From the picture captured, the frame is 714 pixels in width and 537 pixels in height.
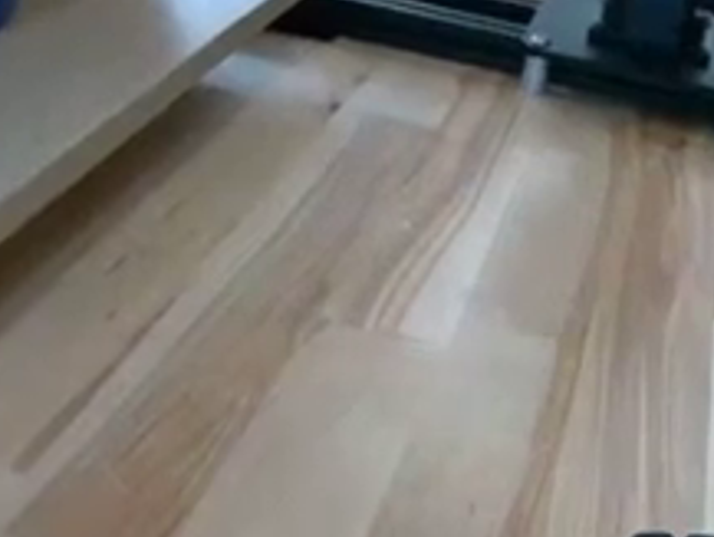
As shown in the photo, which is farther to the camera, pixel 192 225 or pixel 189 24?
pixel 189 24

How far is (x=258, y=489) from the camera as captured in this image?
0.958ft

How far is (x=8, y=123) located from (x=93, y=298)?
0.058 m

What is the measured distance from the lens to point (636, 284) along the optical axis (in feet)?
1.312

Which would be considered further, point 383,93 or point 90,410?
point 383,93

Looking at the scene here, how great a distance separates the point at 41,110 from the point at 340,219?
0.355ft

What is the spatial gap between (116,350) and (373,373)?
7.6 centimetres

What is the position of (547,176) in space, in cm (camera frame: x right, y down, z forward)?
(8.5, -4.1, 47.3)

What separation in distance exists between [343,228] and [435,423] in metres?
0.117

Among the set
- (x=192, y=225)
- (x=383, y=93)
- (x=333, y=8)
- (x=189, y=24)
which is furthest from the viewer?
(x=333, y=8)

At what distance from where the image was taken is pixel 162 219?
16.29 inches

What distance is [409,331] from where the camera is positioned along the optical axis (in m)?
0.363

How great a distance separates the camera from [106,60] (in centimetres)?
41.7

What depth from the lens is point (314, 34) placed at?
590 mm

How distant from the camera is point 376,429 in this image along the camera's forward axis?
0.317 metres

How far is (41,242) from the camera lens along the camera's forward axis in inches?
15.50

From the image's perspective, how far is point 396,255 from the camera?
40.3 cm

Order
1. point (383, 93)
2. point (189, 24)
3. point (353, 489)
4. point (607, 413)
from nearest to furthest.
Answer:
point (353, 489) < point (607, 413) < point (189, 24) < point (383, 93)

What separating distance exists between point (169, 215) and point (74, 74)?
0.182 ft

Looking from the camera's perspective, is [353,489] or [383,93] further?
[383,93]

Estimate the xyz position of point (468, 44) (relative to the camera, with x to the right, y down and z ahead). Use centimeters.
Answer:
(6.1, -11.7, 58.0)

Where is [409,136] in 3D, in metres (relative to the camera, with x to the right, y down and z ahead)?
(0.025, -0.058, 0.494)

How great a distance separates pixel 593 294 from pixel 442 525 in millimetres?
139
